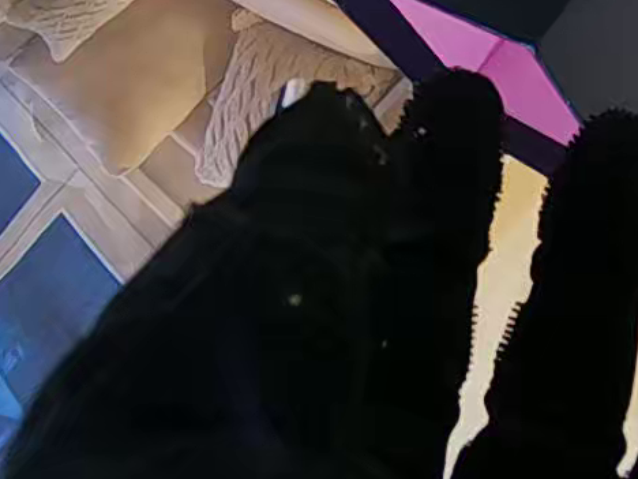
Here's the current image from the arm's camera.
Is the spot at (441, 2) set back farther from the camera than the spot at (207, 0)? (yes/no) No.
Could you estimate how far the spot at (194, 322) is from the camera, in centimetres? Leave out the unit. 7.0
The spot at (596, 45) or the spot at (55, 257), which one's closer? spot at (596, 45)
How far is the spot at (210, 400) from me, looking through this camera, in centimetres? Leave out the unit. 6.8
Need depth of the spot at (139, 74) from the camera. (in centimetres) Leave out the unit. 84.8
